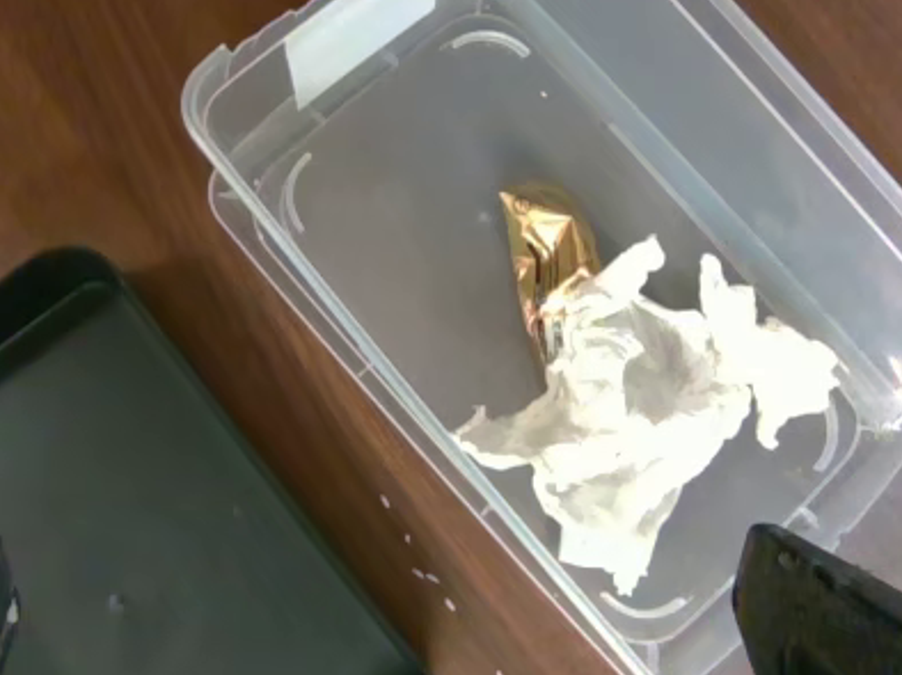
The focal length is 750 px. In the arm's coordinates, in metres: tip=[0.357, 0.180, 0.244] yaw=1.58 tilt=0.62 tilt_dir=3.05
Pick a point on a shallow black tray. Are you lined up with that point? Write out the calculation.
Shallow black tray: pixel (42, 431)
Going straight down, the gripper lands at: (341, 463)
Error right in the image ≈ -0.136 m
Error up in the image ≈ 0.014 m
Image right, in the arm's axes = (cos(yaw), sin(yaw)) = (cos(1.58), sin(1.58)) = (-0.009, 1.000)
Image up, in the arm's axes = (-sin(yaw), cos(yaw)) = (-1.000, -0.009)
Move = error right × image right + error up × image up = -0.136 × (-0.009, 1.000) + 0.014 × (-1.000, -0.009) = (-0.013, -0.136) m
Target = tip + move = (0.357, 0.180) + (-0.013, -0.136) = (0.344, 0.044) m
Length of the move = √((-0.013)² + (-0.136)²) = 0.137 m
Lined up (within 0.02 m)? 0.137 ≥ 0.02, so no
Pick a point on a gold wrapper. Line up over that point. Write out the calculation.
Gold wrapper: pixel (550, 236)
Going straight down, the gripper lands at: (341, 463)
Error right in the image ≈ 0.091 m
Error up in the image ≈ 0.102 m
Image right, in the arm's axes = (cos(yaw), sin(yaw)) = (cos(1.58), sin(1.58)) = (-0.009, 1.000)
Image up, in the arm's axes = (-sin(yaw), cos(yaw)) = (-1.000, -0.009)
Move = error right × image right + error up × image up = 0.091 × (-0.009, 1.000) + 0.102 × (-1.000, -0.009) = (-0.103, 0.090) m
Target = tip + move = (0.357, 0.180) + (-0.103, 0.090) = (0.254, 0.270) m
Length of the move = √((-0.103)² + 0.090²) = 0.137 m
Lined up before the move (within 0.02 m)? 0.137 ≥ 0.02, so no
